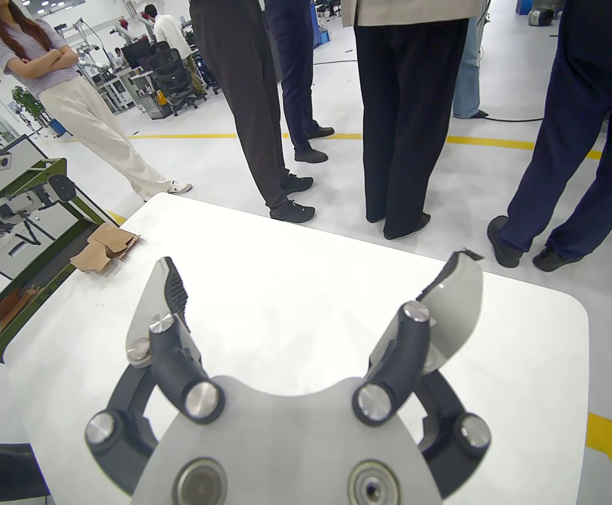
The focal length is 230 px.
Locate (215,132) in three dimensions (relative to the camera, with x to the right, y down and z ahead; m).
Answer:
(-0.967, -1.280, 2.630)

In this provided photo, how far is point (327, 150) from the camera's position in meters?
1.855

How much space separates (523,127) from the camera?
1.461 m

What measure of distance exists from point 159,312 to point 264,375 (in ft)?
0.946

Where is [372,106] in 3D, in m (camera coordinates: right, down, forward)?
(0.277, -0.504, 0.825)

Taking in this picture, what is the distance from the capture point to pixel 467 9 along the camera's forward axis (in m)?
0.469

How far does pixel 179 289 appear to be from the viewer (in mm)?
103

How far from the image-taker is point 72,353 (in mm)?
432

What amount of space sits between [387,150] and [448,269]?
0.976 m

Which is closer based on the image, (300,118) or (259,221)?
(259,221)

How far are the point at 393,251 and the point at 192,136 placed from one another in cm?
303.1

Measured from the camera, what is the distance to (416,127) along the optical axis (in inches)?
28.51

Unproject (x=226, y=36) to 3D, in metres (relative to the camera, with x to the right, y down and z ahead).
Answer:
(-0.253, -0.732, 0.766)

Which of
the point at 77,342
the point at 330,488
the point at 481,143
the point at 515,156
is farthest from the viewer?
the point at 481,143

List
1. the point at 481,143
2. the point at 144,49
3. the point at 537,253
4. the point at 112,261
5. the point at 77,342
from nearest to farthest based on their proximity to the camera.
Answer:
1. the point at 77,342
2. the point at 112,261
3. the point at 537,253
4. the point at 481,143
5. the point at 144,49

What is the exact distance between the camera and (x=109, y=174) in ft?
8.428

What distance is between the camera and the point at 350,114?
84.88 inches

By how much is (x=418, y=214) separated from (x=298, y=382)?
3.072 feet

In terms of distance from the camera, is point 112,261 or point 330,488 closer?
point 330,488

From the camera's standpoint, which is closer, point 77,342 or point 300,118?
point 77,342

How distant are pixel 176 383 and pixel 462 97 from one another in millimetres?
2286

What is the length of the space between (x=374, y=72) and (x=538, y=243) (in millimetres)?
1055

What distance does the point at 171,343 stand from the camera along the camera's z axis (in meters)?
0.073
